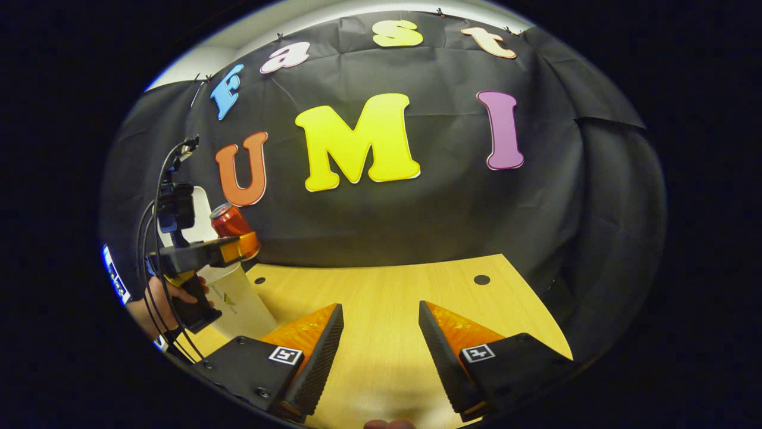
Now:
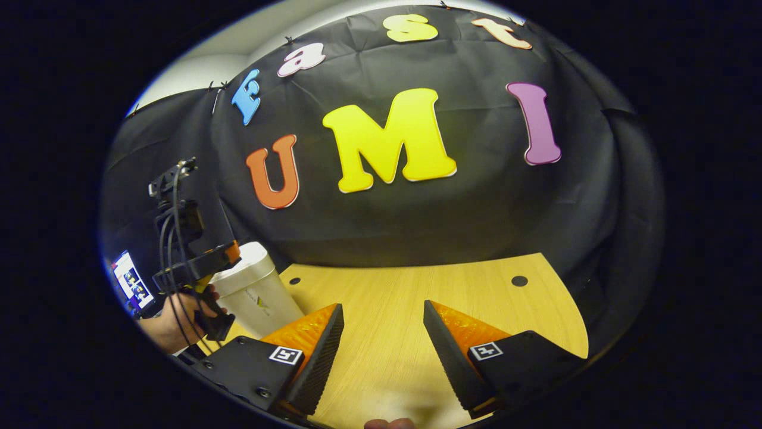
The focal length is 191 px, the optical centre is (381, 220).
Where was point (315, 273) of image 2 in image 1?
[280, 272]
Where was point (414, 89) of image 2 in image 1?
[387, 93]
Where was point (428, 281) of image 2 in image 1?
[392, 281]
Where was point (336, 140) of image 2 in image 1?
[306, 139]
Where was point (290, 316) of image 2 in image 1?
[258, 314]
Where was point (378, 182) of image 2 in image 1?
[344, 182]
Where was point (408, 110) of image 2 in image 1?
[378, 113]
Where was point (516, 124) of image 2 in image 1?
[481, 131]
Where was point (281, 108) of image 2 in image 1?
[257, 105]
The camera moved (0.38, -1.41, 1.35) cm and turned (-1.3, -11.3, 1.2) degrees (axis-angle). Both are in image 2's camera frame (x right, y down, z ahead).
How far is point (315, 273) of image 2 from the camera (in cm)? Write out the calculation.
Same point in image 1: (280, 272)
Lens distortion: too large to triangulate
Depth ≈ 74.6 cm
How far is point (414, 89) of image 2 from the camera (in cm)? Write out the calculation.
Same point in image 1: (387, 93)
Lens distortion: too large to triangulate
Depth ≈ 41.2 cm
